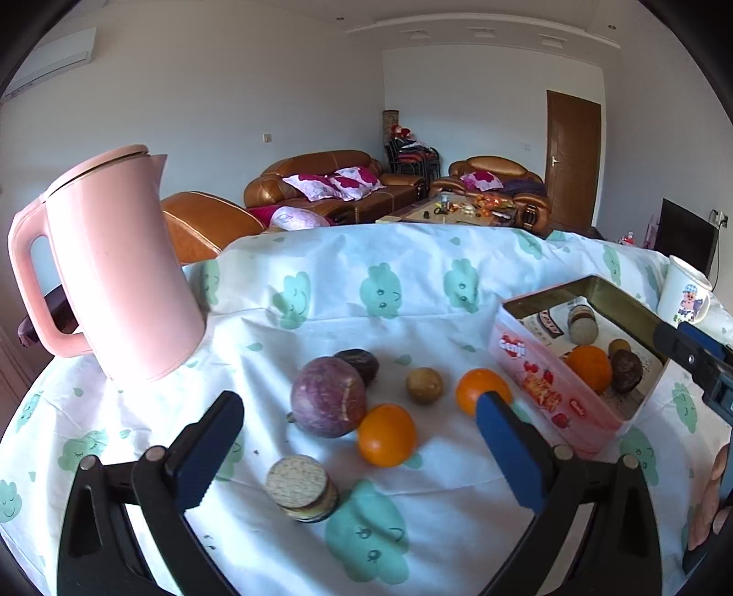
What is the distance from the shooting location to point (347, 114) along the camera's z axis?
122.32 inches

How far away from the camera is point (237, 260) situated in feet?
0.991

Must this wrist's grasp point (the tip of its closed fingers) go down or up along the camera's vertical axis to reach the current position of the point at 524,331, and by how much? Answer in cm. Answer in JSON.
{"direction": "up", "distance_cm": 2.1}

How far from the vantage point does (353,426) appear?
0.153 m

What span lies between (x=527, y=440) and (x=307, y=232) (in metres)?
0.322

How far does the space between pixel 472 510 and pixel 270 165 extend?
2988 millimetres

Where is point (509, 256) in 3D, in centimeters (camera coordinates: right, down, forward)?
(18.4, -7.0, 30.2)

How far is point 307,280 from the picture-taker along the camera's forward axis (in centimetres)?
29.7

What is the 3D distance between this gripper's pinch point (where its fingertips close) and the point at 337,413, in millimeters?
28

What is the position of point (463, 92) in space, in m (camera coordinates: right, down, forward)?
(1.585, -3.331, 3.028)

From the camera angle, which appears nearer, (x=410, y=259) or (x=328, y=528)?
(x=328, y=528)

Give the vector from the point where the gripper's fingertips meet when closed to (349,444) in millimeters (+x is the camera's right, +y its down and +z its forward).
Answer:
(-6, 50, 38)

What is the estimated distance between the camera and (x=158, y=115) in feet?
4.330

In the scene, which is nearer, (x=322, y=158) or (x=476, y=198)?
(x=476, y=198)

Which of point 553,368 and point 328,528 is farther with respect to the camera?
point 553,368

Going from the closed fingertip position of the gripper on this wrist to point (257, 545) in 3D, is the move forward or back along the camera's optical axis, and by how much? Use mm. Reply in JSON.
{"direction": "back", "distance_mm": 25}

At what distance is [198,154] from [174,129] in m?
0.334

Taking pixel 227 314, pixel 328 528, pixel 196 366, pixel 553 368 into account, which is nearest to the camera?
pixel 328 528

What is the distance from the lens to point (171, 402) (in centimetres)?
19.6

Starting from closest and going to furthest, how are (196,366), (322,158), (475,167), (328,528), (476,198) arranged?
(328,528) < (196,366) < (476,198) < (322,158) < (475,167)

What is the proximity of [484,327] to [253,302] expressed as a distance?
0.806ft

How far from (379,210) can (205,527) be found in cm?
264.9

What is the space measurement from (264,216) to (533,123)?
408.0 centimetres

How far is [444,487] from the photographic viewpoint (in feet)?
0.453

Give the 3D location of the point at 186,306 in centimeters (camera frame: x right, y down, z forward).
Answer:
(-18.0, -0.8, 25.4)

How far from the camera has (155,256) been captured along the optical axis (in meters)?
0.205

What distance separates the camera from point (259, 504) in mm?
129
